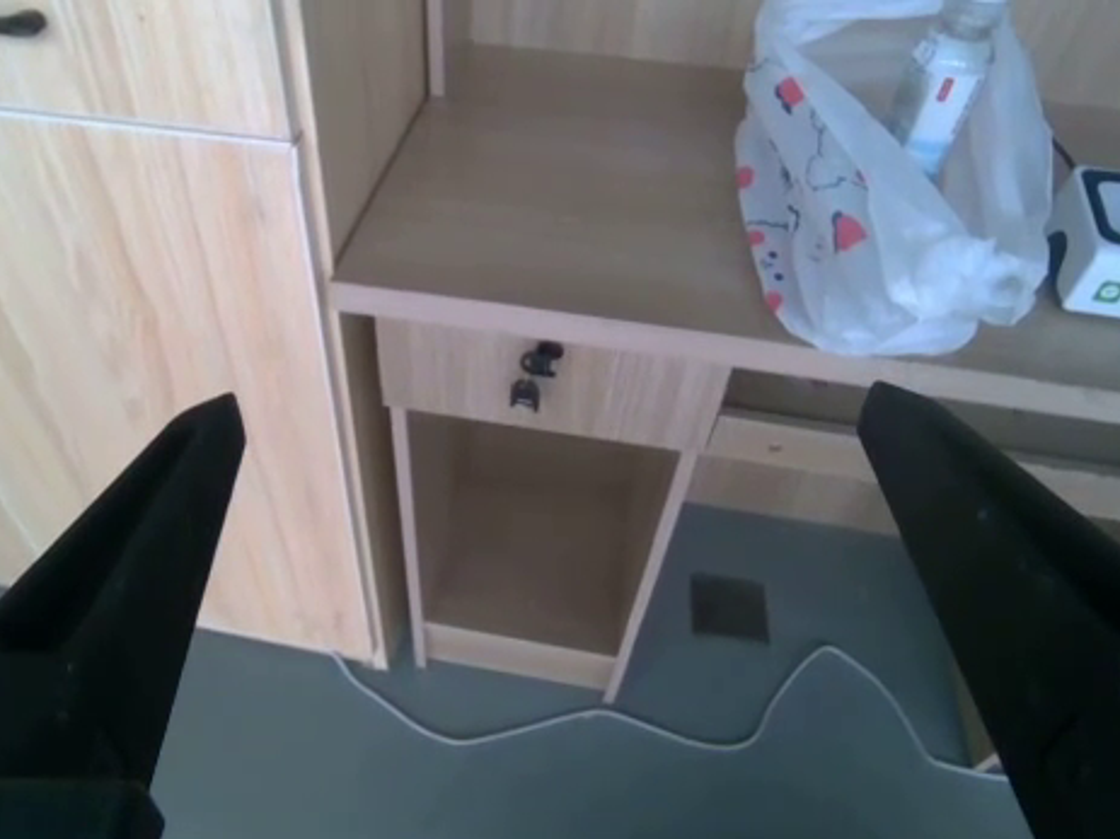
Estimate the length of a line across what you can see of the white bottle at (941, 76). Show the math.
True span ≈ 4.7 cm
Endpoints: (910, 62), (976, 93)
Span in the image = √((976 - 910)² + (93 - 62)²) = 73 px
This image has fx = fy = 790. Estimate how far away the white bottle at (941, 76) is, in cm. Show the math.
Depth = focal length × true span / span in the image = 790 × 4.7 / 73 = 50.9 cm
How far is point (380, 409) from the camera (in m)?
0.745
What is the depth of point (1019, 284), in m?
0.437
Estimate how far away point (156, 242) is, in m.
0.567
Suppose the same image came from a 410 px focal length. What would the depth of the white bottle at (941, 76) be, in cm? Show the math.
Depth = focal length × true span / span in the image = 410 × 4.7 / 73 = 26.4 cm
